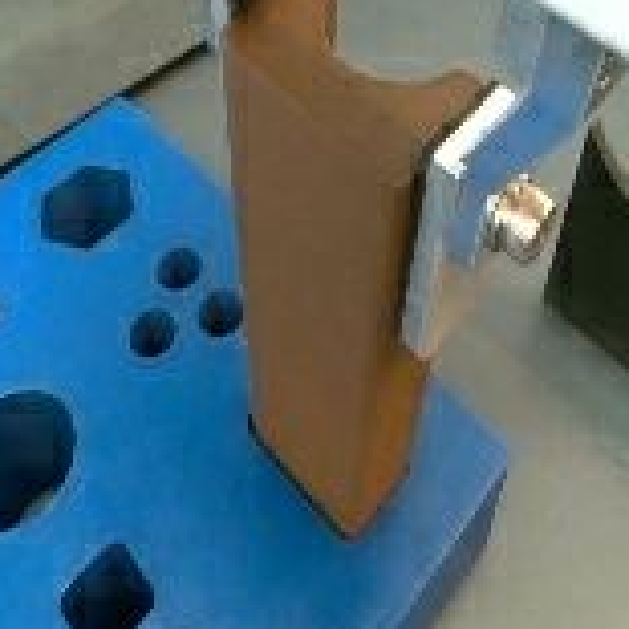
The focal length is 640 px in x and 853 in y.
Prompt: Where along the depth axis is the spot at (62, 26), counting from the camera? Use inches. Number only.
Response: 15.1

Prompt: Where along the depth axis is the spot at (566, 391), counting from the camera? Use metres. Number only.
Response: 0.279

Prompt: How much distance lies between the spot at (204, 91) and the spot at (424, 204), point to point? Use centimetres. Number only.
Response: 31.5

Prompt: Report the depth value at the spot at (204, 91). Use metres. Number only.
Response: 0.404

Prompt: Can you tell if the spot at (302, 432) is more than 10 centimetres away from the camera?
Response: Yes.

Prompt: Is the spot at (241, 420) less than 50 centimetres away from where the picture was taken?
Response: Yes.

